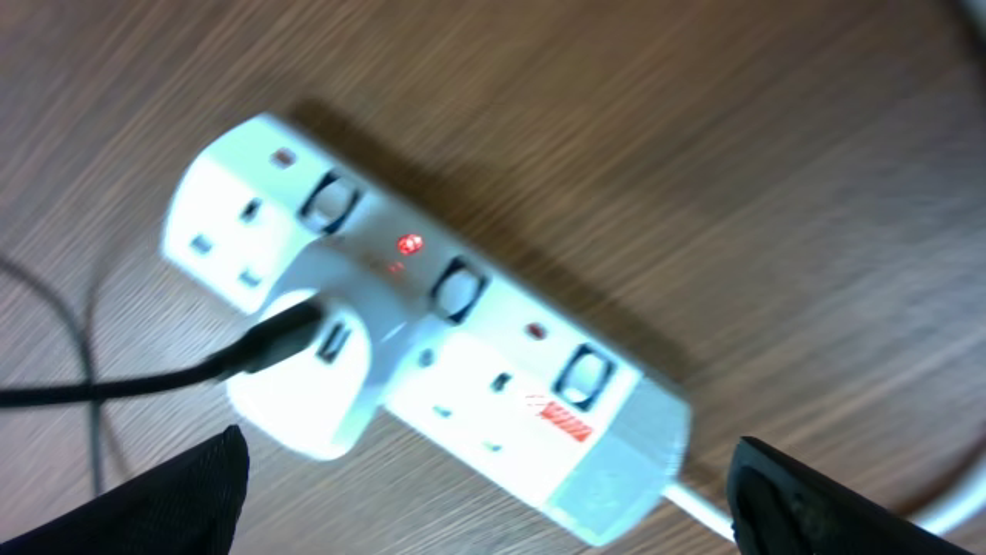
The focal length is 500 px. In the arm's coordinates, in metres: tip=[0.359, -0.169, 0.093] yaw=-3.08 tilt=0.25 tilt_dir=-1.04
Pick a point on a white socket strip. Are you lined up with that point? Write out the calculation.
White socket strip: pixel (450, 347)
Going straight down, the gripper lands at: (516, 328)
Error right in the picture ≈ -0.024 m
Error up in the picture ≈ -0.008 m
Picture right, in the arm's axes = (cos(yaw), sin(yaw)) = (cos(-3.08), sin(-3.08)) = (-0.998, -0.062)
Picture up, in the arm's axes = (-sin(yaw), cos(yaw)) = (0.062, -0.998)
Move = error right × picture right + error up × picture up = -0.024 × (-0.998, -0.062) + (-0.008) × (0.062, -0.998) = (0.023, 0.009) m
Goal = tip + move = (0.359, -0.169) + (0.023, 0.009) = (0.382, -0.160) m
Length of the move = √(0.023² + 0.009²) = 0.025 m
Lined up (within 0.02 m)? 0.025 ≥ 0.02, so no
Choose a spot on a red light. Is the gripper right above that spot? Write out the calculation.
Red light: pixel (409, 244)
Going straight down, the gripper lands at: (516, 328)
Error right in the picture ≈ -0.039 m
Error up in the picture ≈ 0.028 m
Picture right, in the arm's axes = (cos(yaw), sin(yaw)) = (cos(-3.08), sin(-3.08)) = (-0.998, -0.062)
Picture up, in the arm's axes = (-sin(yaw), cos(yaw)) = (0.062, -0.998)
Move = error right × picture right + error up × picture up = -0.039 × (-0.998, -0.062) + 0.028 × (0.062, -0.998) = (0.041, -0.026) m
Goal = tip + move = (0.359, -0.169) + (0.041, -0.026) = (0.400, -0.195) m
Length of the move = √(0.041² + (-0.026)²) = 0.049 m
Lined up (within 0.02 m)? 0.049 ≥ 0.02, so no
